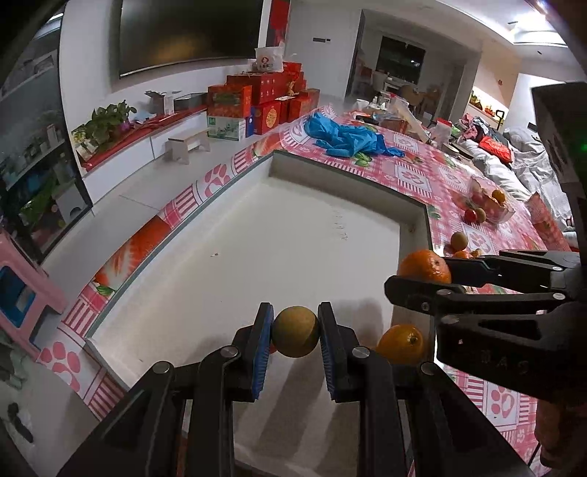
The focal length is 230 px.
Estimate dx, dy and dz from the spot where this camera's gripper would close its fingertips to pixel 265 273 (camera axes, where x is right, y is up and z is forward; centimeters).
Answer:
(-2.5, 1.6, 5.7)

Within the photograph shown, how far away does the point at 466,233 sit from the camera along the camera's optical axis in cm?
28.3

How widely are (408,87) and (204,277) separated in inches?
198.94

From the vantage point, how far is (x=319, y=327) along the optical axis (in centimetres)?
10.7

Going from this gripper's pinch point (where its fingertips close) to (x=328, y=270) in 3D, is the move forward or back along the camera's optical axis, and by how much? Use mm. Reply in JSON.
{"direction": "forward", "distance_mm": 67}

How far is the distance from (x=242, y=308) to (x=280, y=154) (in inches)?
7.99

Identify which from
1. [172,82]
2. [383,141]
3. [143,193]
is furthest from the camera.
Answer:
[172,82]

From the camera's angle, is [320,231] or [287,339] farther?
[320,231]

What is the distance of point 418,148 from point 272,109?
1.724 m

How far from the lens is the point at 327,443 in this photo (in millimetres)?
104

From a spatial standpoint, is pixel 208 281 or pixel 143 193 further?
pixel 143 193

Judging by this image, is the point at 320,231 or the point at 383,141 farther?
the point at 383,141

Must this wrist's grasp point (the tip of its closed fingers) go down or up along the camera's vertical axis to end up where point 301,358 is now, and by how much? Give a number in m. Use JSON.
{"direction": "down", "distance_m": 0.039}

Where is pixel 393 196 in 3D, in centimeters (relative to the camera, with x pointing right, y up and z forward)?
(12.0, 6.6, 25.4)

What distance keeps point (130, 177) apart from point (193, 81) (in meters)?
1.104

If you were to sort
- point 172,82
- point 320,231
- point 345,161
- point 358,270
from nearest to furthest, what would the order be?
point 358,270
point 320,231
point 345,161
point 172,82

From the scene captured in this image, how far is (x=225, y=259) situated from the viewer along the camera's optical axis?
0.191 metres

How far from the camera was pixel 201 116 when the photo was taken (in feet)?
4.945

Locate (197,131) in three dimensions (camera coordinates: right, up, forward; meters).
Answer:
(-0.722, 0.880, 1.389)

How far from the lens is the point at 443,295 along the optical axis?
0.284 feet

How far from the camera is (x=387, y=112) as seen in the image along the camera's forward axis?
82.2 centimetres

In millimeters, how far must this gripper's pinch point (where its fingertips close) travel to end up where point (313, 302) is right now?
47

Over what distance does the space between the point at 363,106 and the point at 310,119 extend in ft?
2.921

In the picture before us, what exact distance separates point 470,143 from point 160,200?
2845mm

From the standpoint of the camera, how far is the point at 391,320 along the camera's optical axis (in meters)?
0.170

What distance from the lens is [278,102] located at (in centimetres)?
185.2

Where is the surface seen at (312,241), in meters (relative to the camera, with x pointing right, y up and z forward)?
(0.017, 0.009, 0.219)
